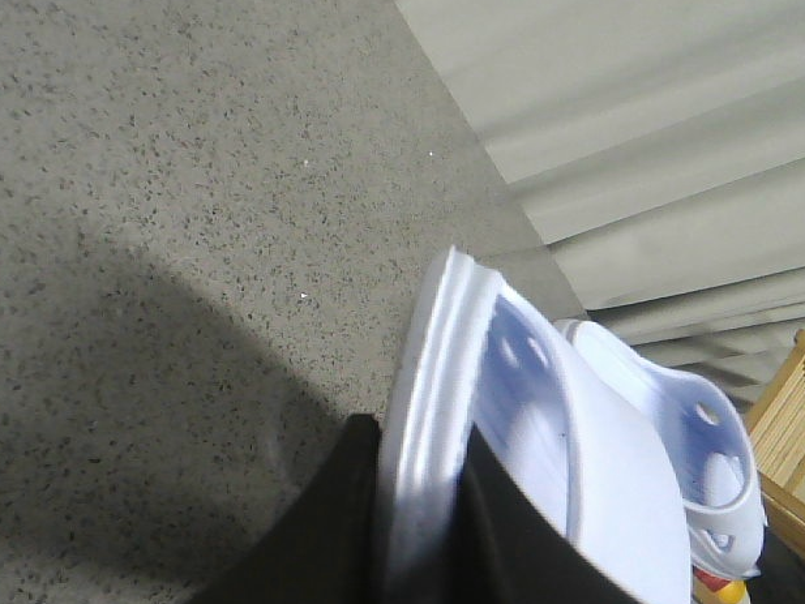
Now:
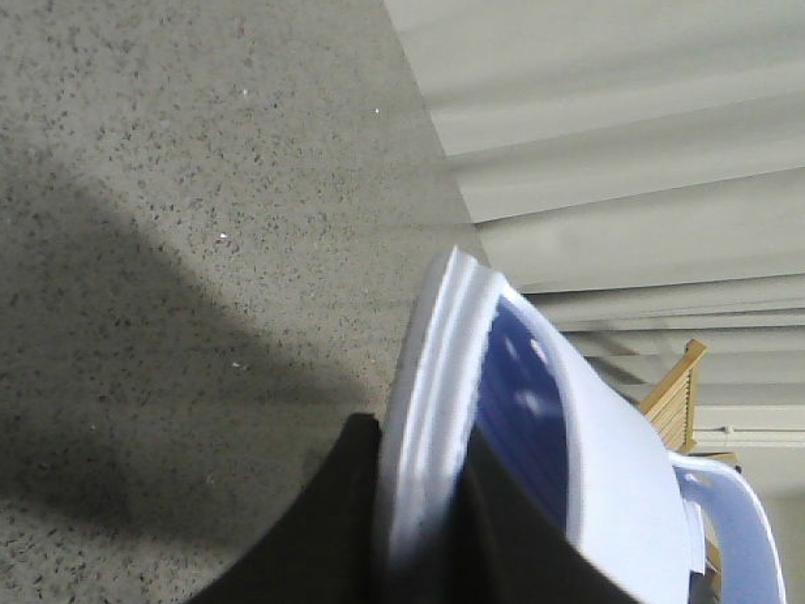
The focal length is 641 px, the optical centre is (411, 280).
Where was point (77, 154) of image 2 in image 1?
[169, 244]
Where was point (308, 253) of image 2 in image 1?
[384, 299]
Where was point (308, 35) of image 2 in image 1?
[357, 99]
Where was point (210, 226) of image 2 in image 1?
[291, 288]
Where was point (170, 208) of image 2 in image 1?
[253, 278]
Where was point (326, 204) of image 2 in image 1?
[395, 250]
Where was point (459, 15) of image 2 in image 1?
[498, 49]
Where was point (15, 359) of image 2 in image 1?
[138, 431]
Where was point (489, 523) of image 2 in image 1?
on the gripper
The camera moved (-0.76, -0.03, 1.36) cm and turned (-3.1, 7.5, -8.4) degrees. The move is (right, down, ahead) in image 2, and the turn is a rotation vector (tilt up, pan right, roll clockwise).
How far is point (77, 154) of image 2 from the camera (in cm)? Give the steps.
Match in image 1: (169, 244)
Lens distortion: small
Without the rotation = (169, 244) rotated by (3.1, -7.5, 8.4) degrees = (77, 162)
Parallax in y = 162 - 154 = 8 px, too small to triangulate
Estimated depth ≈ 22.7 cm
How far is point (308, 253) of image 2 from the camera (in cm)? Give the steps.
Match in image 1: (384, 299)
Lens distortion: small
Without the rotation = (384, 299) rotated by (3.1, -7.5, 8.4) degrees = (299, 254)
Parallax in x = 299 - 308 = -9 px, too small to triangulate
Estimated depth ≈ 38.1 cm
